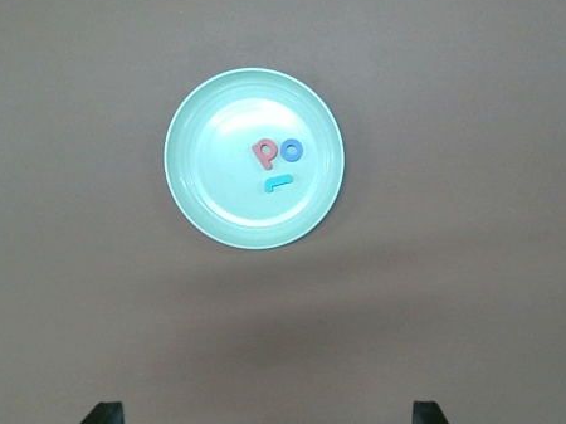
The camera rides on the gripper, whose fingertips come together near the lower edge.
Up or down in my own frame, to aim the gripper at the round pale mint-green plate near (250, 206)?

up

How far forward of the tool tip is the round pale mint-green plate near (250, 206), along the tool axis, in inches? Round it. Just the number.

16

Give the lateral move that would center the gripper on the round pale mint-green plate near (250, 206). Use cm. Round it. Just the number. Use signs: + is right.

-5

